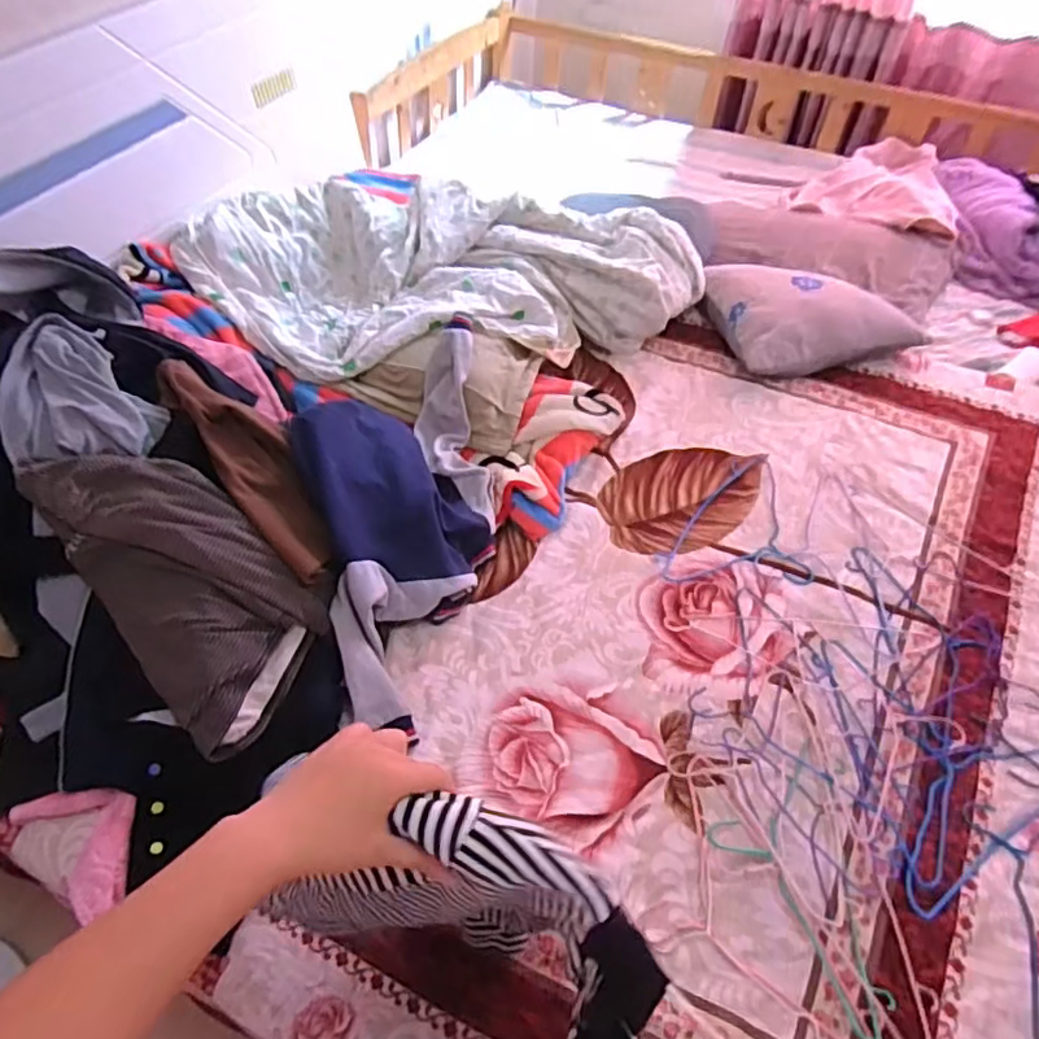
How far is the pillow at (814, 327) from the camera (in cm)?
165.4
